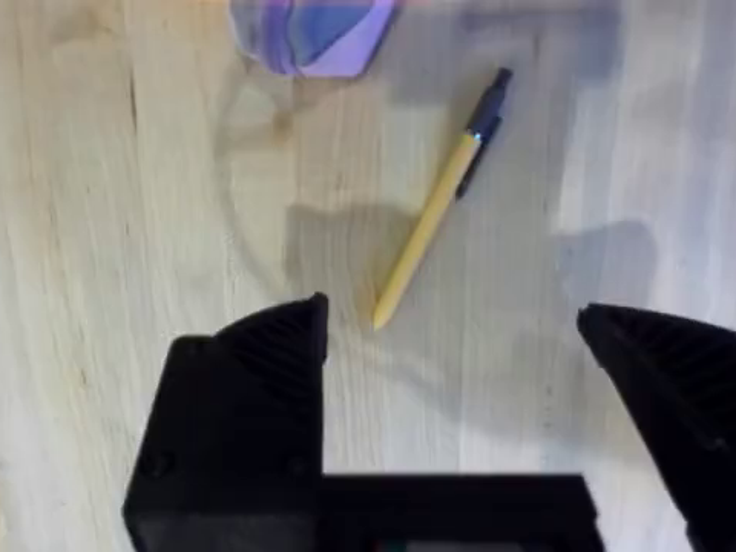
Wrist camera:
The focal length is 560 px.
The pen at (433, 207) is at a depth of 292 millimeters.
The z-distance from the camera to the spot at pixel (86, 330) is 338 millimeters.
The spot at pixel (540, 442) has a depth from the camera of 323 millimeters.
